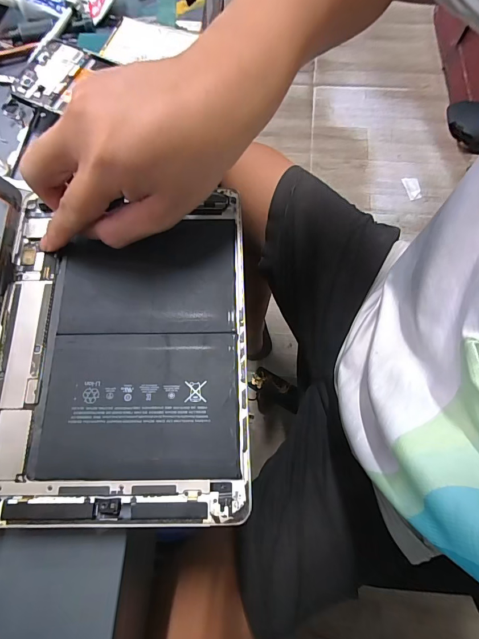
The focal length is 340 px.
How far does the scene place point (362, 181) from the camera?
4.167ft

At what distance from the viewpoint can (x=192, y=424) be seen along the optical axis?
207 mm

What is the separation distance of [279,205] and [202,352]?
15.63 inches

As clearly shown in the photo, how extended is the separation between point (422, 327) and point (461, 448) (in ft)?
0.393

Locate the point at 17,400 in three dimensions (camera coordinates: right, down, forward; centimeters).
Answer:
(-14.3, 5.4, 20.8)

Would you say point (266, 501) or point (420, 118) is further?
point (420, 118)

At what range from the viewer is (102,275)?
0.815 ft

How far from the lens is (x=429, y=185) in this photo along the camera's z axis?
1263 mm

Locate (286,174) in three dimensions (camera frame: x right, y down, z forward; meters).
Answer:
(0.071, -0.221, 0.586)

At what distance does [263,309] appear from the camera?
918 mm

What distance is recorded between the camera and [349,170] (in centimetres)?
129.5

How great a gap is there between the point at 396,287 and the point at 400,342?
2.60 inches

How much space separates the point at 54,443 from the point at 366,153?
1411mm

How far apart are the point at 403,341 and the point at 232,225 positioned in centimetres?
21.4

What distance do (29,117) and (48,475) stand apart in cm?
32.8

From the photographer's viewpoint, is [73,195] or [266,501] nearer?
[73,195]

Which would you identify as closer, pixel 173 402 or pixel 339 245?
pixel 173 402

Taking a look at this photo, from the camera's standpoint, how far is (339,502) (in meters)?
0.394

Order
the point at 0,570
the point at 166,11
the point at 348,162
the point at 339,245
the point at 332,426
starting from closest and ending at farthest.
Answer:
the point at 0,570 → the point at 166,11 → the point at 332,426 → the point at 339,245 → the point at 348,162

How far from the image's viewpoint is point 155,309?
0.790 ft

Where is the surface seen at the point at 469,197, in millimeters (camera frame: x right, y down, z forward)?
(168, -86, 280)

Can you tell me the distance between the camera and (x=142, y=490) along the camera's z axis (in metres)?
0.189

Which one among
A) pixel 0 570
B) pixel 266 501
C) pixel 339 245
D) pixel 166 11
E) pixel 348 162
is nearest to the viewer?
pixel 0 570
